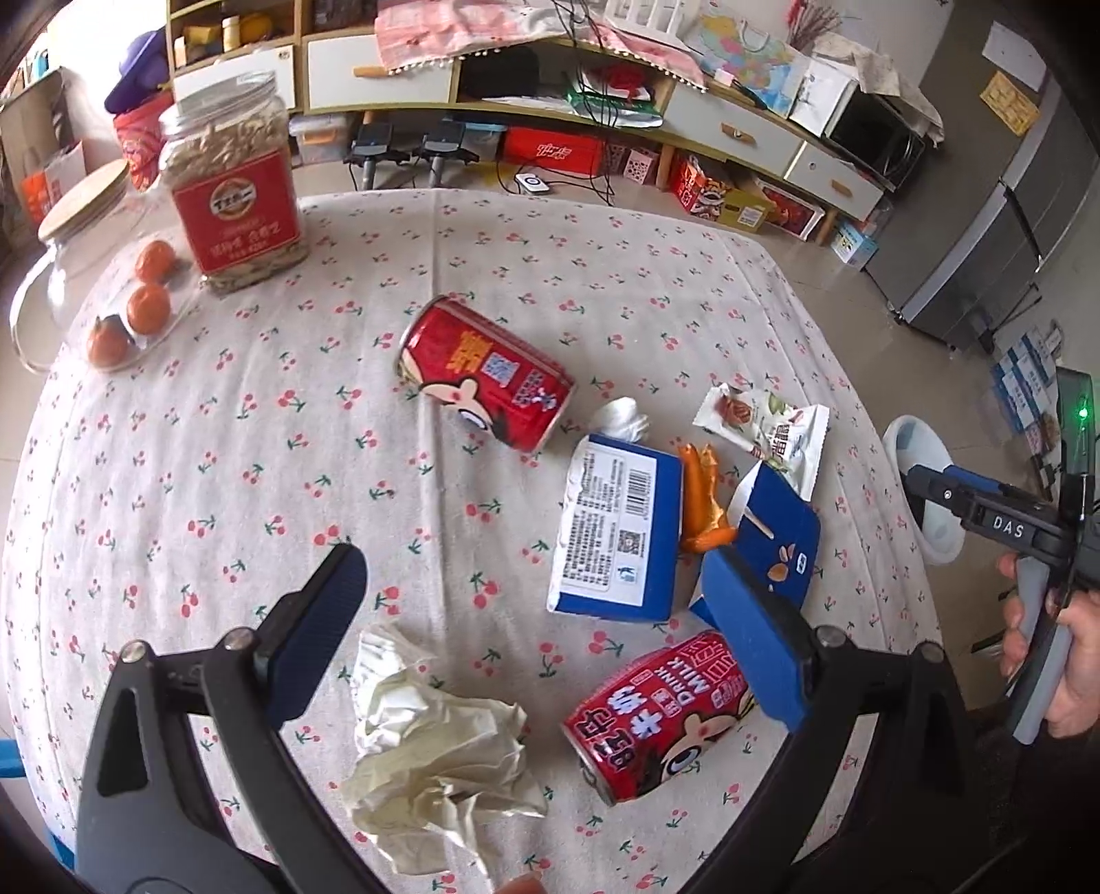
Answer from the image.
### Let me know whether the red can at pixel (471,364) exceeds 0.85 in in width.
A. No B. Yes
B

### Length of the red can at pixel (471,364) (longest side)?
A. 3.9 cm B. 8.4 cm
B

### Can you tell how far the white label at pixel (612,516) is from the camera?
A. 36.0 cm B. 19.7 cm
B

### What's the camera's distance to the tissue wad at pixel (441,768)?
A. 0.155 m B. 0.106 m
B

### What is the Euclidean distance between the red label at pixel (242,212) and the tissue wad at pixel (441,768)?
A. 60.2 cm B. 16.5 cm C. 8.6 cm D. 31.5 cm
D

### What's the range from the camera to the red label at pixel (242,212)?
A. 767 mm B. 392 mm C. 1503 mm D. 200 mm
D

